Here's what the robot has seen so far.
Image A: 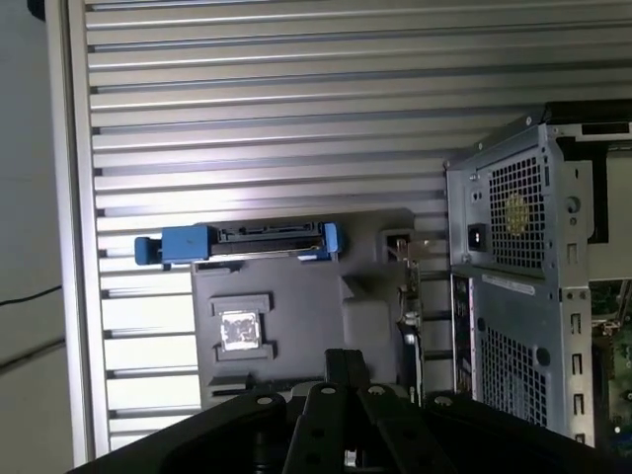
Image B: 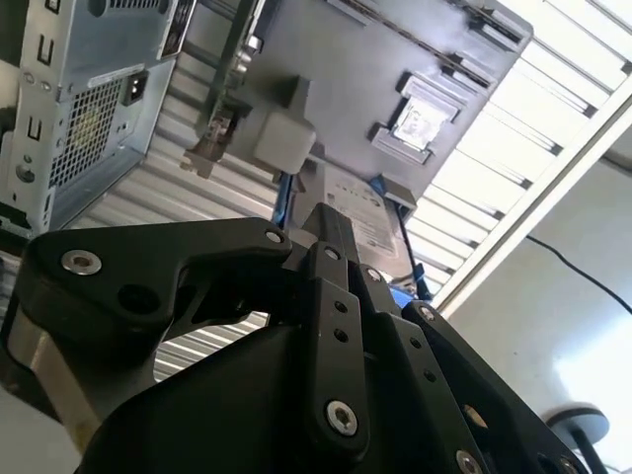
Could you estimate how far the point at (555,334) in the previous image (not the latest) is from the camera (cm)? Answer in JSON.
{"value_cm": 21.5}
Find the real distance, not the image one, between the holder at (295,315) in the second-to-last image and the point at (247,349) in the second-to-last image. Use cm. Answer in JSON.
{"value_cm": 5.4}
